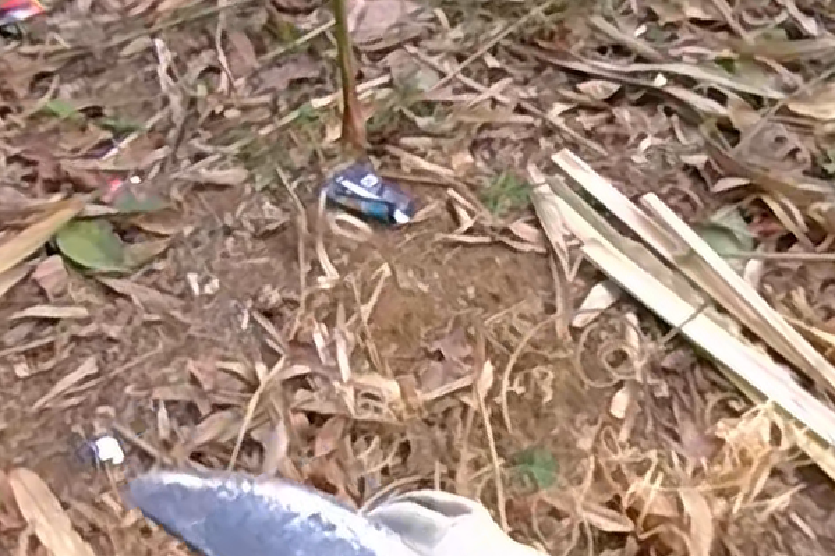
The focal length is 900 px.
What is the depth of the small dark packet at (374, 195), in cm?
98.8
